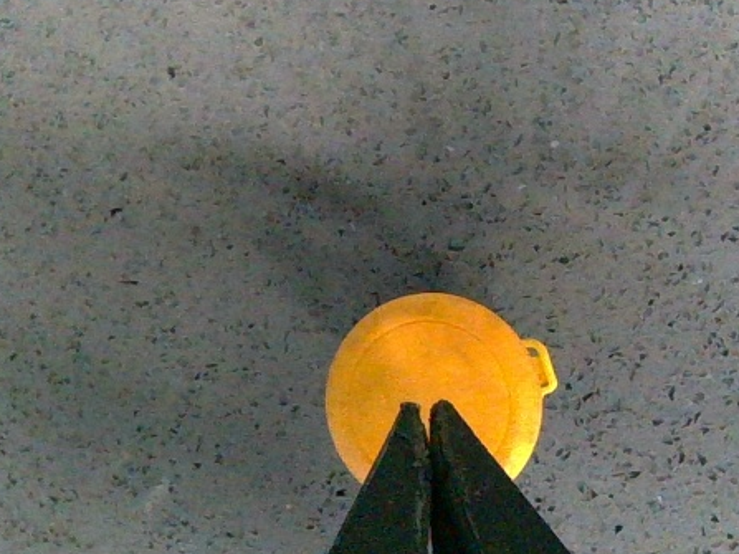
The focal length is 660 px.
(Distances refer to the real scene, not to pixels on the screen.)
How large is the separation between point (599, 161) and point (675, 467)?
0.086m

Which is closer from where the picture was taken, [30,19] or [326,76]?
[326,76]

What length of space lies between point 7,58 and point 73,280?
3.33 inches

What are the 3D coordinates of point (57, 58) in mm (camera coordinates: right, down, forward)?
(-108, -75, 226)

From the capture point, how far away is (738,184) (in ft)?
0.584

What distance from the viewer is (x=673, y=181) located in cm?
18.1

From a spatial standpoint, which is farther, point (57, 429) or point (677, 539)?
point (57, 429)

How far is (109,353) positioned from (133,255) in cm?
3.2

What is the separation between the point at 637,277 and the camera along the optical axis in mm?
180

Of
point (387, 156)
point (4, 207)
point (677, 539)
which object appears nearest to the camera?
point (677, 539)

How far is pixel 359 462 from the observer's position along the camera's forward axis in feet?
0.384

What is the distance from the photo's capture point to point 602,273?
0.182 meters

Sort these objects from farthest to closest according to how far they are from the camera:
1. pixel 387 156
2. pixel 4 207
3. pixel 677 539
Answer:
1. pixel 4 207
2. pixel 387 156
3. pixel 677 539

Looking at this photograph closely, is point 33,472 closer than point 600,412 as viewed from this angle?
No

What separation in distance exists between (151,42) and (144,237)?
6.6 cm

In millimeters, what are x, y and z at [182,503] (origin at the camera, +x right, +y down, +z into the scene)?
(-57, 69, 200)

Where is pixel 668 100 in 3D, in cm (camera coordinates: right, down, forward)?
(8.5, -5.0, 18.4)

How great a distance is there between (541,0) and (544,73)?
2.3 centimetres

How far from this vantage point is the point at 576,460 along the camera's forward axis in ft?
0.585

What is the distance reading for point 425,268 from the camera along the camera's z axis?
0.193m

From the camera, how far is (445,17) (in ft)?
0.656

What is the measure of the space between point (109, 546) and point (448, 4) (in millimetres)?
197

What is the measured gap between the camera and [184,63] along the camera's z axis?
216 mm
